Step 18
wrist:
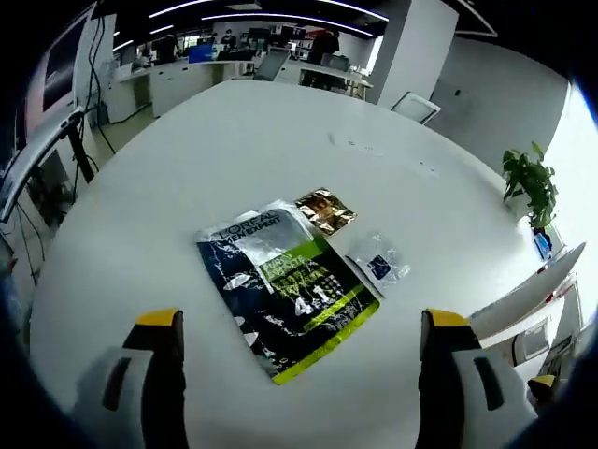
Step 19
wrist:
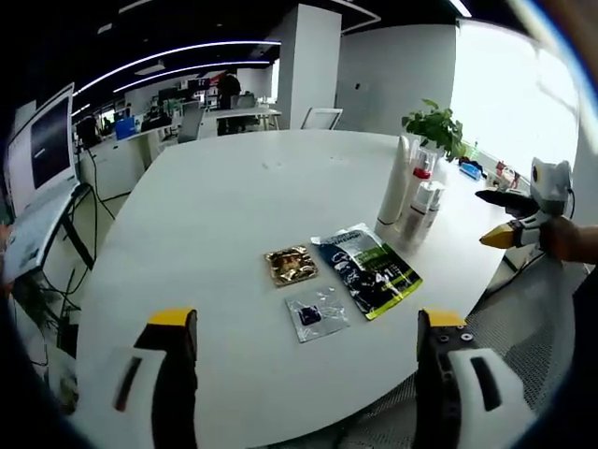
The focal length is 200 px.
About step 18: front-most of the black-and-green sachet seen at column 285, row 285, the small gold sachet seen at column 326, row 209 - the black-and-green sachet
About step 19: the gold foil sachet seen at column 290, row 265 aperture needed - 0.06 m
